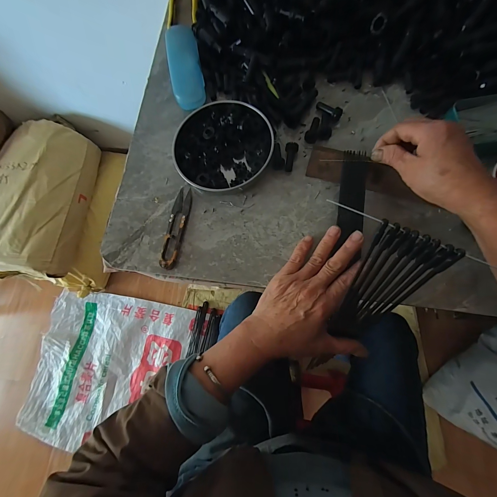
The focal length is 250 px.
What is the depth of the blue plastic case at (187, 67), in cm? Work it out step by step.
Opposite edges: (177, 25), (192, 110)
True size ≈ 13.5 cm
Size in the image = √((192 - 177)² + (110 - 25)²) = 86 px
Depth = focal length × true size / size in the image = 250 × 13.5 / 86 = 39.2 cm
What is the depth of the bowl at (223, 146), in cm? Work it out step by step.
Opposite edges: (172, 147), (274, 147)
True size ≈ 14.4 cm
Size in the image = 274 - 172 = 102 px
Depth = focal length × true size / size in the image = 250 × 14.4 / 102 = 35.3 cm
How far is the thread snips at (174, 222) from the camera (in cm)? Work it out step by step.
Opposite edges: (187, 186), (166, 269)
True size ≈ 11.8 cm
Size in the image = √((187 - 166)² + (269 - 186)²) = 86 px
Depth = focal length × true size / size in the image = 250 × 11.8 / 86 = 34.3 cm
